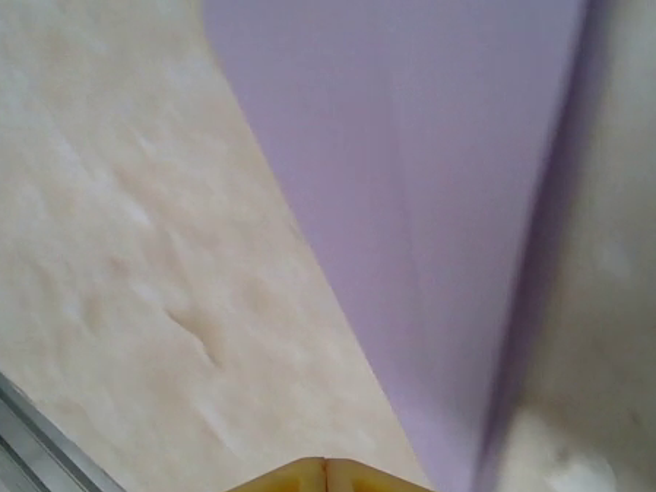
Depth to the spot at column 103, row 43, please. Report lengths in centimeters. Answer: Around 17.9 cm.
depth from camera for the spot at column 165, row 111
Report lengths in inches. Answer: 6.5 in.
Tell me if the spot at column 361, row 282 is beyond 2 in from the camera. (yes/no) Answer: Yes.
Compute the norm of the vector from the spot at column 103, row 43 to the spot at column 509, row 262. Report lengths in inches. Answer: 5.6 in
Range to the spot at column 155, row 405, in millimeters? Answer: About 190 mm.
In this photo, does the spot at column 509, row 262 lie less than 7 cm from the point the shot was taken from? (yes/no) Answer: No.
